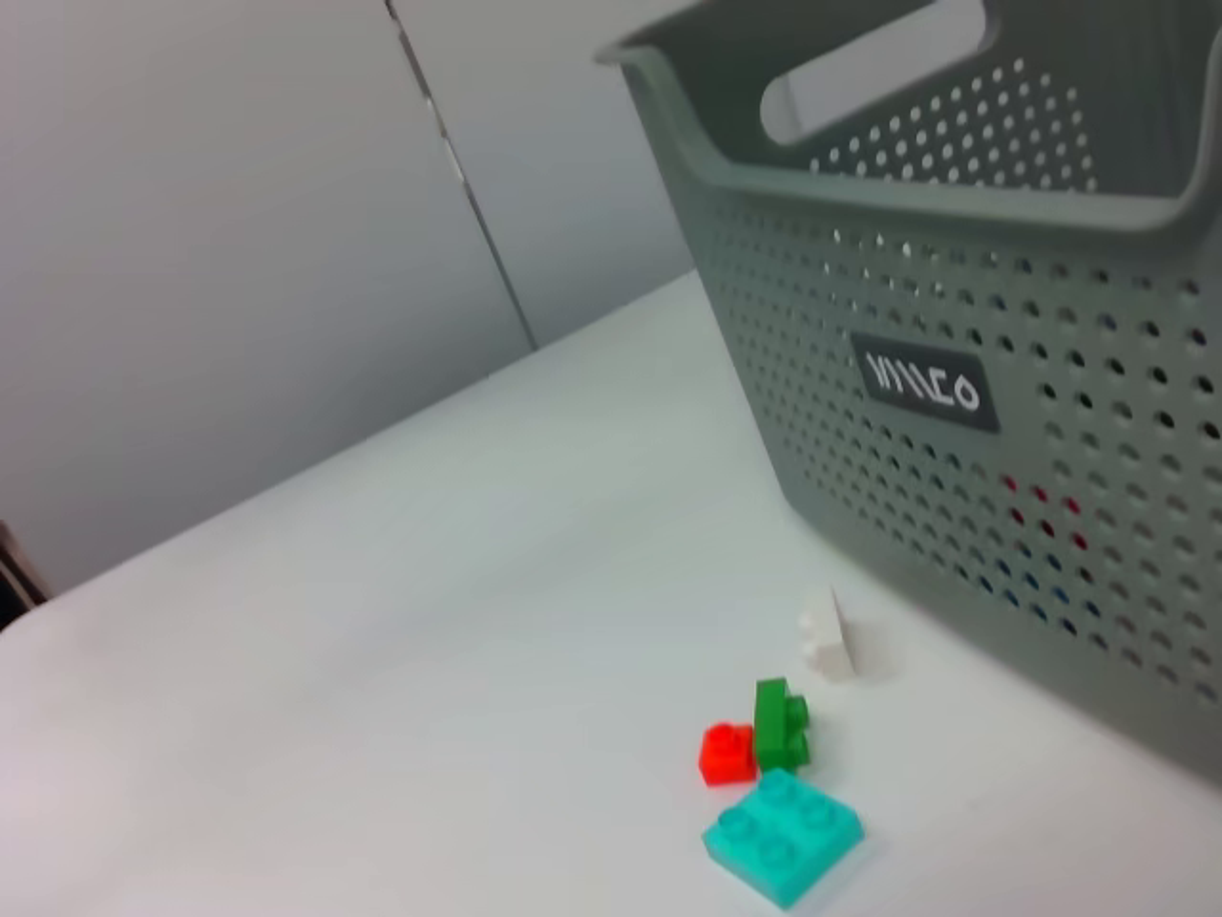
Suppose the image is mirrored top-to-bottom; is the teal block at pixel <783, 833> then positioned higher in it than the white block at pixel <825, 633>?
Answer: yes
Reading the picture downward from its upper edge, which comes last, the white block at pixel <825, 633> or the teal block at pixel <783, 833>?
Answer: the teal block
